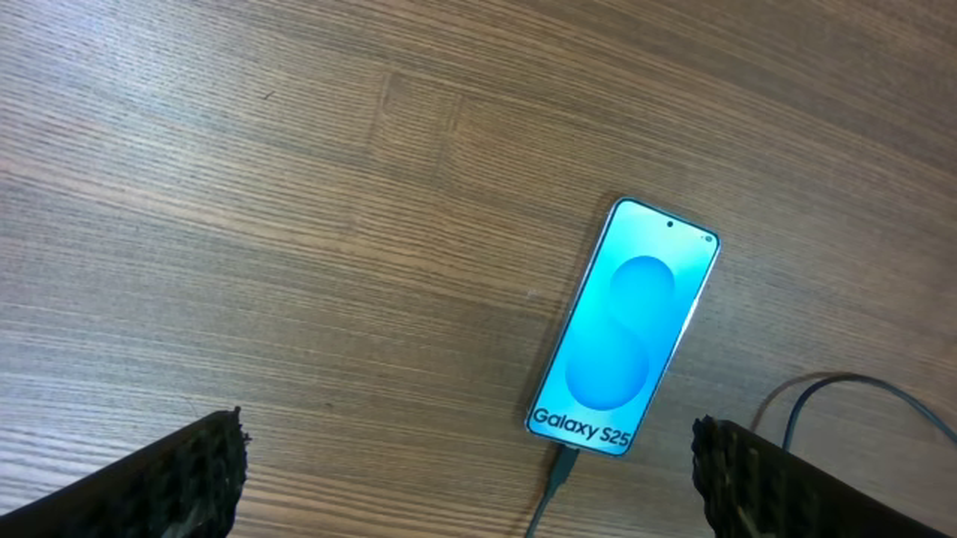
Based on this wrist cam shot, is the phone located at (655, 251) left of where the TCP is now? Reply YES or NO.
NO

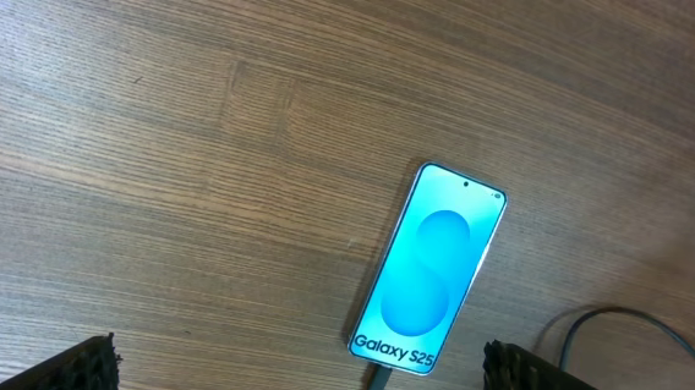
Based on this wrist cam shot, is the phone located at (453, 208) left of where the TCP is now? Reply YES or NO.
NO

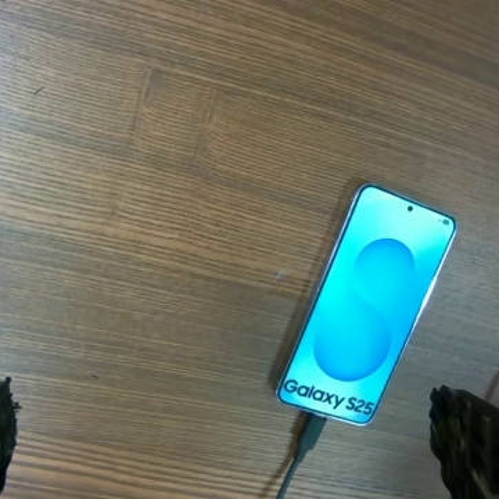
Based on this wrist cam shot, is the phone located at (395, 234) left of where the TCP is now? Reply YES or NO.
NO

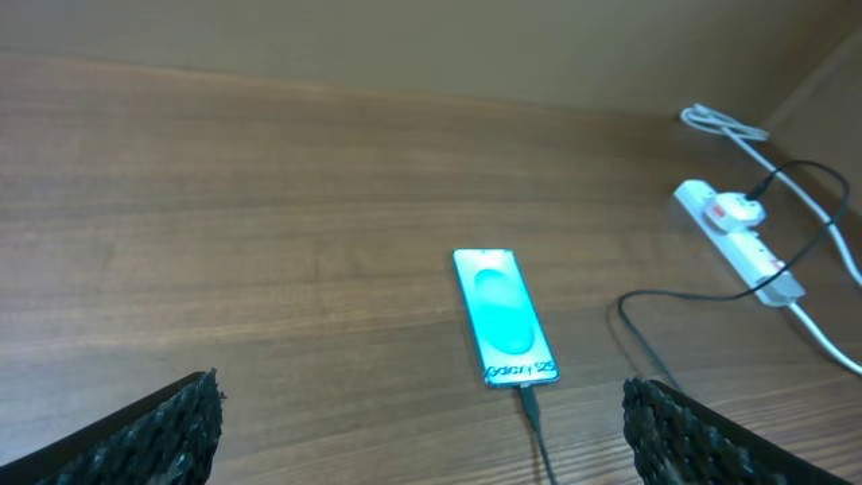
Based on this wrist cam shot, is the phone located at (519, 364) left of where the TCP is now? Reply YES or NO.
NO

